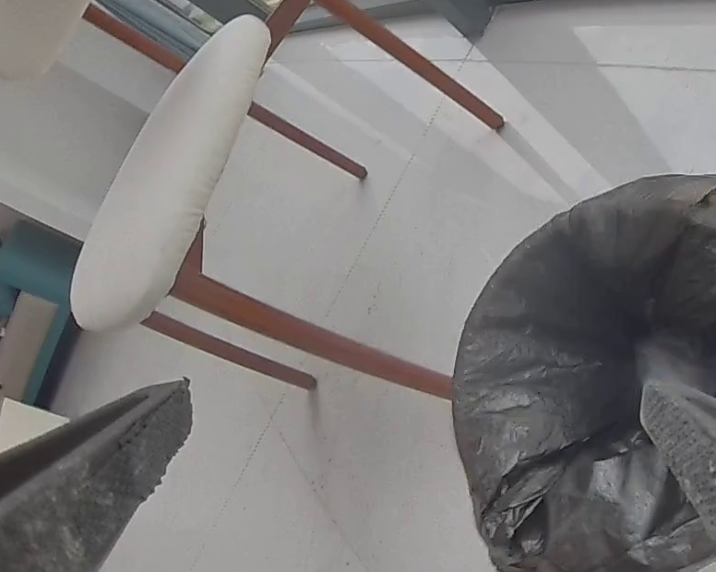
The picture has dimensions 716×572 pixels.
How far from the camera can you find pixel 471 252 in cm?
67.8

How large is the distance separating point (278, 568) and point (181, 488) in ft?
1.443

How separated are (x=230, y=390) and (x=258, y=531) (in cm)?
33.2

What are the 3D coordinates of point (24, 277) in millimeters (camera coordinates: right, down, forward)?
(-1648, 36, 2179)

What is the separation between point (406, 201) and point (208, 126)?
50.3cm

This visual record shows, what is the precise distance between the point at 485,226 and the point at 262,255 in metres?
0.669

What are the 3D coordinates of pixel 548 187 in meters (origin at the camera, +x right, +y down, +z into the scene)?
(0.254, -0.124, 0.601)

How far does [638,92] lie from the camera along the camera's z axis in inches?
20.45

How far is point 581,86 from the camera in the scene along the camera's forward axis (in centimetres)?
59.6

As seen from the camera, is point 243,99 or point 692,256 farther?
point 243,99

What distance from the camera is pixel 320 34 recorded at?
1.479 m

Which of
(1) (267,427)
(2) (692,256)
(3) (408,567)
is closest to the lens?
(2) (692,256)

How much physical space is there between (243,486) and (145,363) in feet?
2.772

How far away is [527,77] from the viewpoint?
68.7 centimetres

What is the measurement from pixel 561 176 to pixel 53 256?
8.255 ft

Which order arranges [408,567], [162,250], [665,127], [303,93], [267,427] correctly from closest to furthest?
[162,250]
[665,127]
[408,567]
[267,427]
[303,93]

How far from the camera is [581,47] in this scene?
612mm

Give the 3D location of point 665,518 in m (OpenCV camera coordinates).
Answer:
(0.145, 0.123, 0.206)

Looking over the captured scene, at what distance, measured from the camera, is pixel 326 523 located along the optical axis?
2.390 ft

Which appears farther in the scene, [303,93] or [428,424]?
[303,93]

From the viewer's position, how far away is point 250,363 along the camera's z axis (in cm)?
78.8

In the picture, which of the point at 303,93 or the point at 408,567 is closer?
the point at 408,567

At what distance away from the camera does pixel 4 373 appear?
234.7cm
